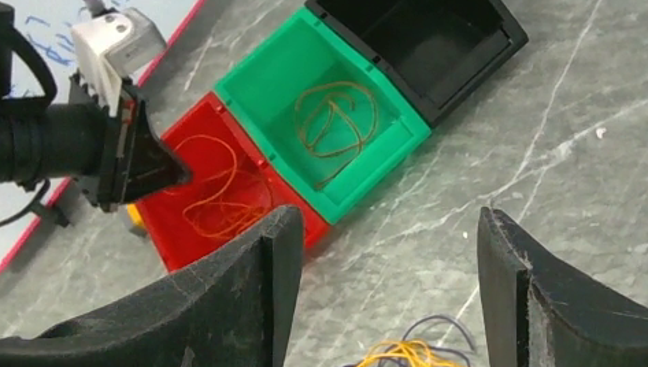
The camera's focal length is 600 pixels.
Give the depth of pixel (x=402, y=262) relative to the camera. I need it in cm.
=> About 50.5 centimetres
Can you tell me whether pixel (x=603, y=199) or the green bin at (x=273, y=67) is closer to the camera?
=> Pixel (x=603, y=199)
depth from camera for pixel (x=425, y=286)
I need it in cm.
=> About 48.6 centimetres
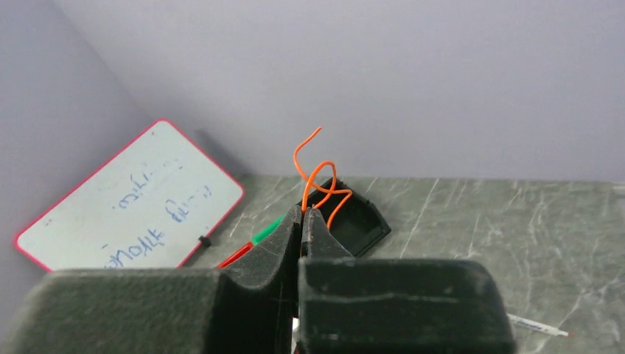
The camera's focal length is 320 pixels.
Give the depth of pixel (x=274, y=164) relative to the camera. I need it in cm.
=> About 93.5 centimetres
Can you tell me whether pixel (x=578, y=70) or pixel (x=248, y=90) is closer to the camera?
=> Pixel (x=578, y=70)
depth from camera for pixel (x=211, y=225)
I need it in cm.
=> About 82.6 centimetres
